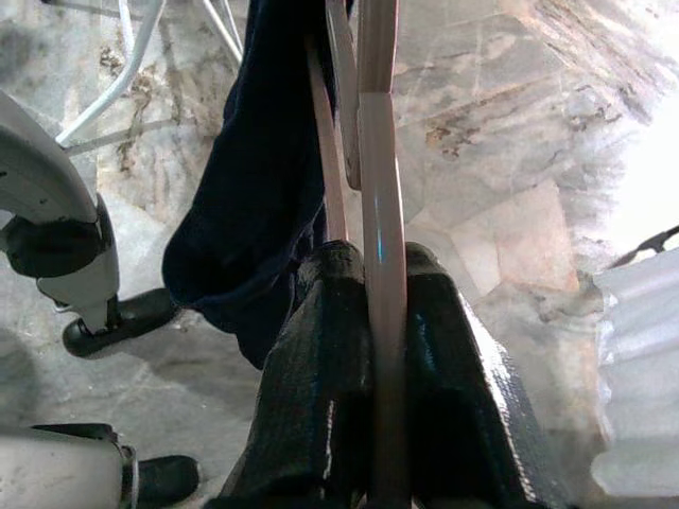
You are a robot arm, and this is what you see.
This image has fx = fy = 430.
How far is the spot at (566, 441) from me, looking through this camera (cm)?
81.5 cm
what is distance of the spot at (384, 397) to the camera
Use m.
0.062 m
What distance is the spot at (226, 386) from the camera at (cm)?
73.0 cm
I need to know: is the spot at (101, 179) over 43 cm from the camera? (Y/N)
Y
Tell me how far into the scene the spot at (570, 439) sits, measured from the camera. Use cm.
81.9 cm
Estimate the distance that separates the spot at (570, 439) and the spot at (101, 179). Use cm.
105.6 cm
